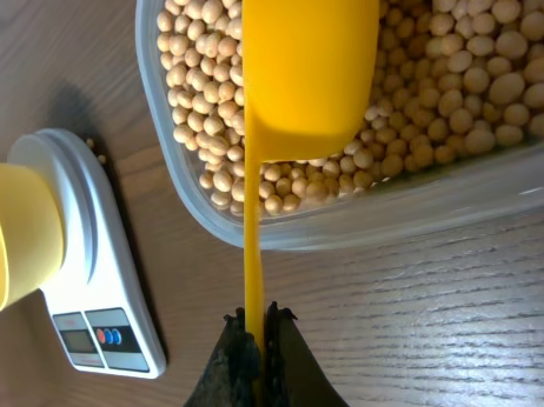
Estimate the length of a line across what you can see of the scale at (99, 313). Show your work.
Physical span: about 21.4 cm
Opposite edges: (42, 129), (119, 374)
Span in the image = sqrt((119 - 42)^2 + (374 - 129)^2) = 257 px
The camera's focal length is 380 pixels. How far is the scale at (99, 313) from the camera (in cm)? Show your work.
Distance from the camera = focal length * physical span / span in the image = 380 * 21.4 / 257 = 31.6 cm
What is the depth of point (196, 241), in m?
0.254
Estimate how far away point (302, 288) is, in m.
0.206
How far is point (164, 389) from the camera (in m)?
0.310
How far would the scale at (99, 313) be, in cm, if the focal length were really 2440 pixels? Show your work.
Distance from the camera = focal length * physical span / span in the image = 2440 * 21.4 / 257 = 203.2 cm
